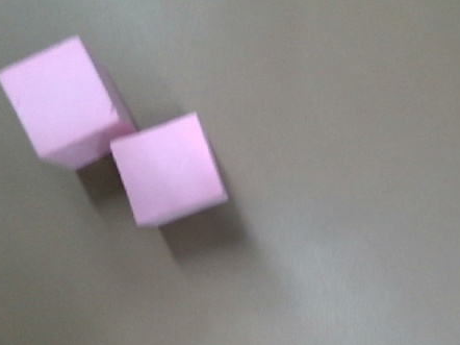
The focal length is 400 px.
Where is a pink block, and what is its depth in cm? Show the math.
Position in the image: (65, 99)
Edge pixels: (41, 52), (96, 160)
Apparent size = √((96 - 41)² + (160 - 52)²) = 121 px
True size ≈ 8.3 cm
Depth = focal length · true size / apparent size = 400 · 8.3 / 121 = 27.4 cm
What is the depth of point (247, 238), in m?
0.338
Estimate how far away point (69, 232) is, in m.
0.325
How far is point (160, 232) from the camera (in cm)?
33.1
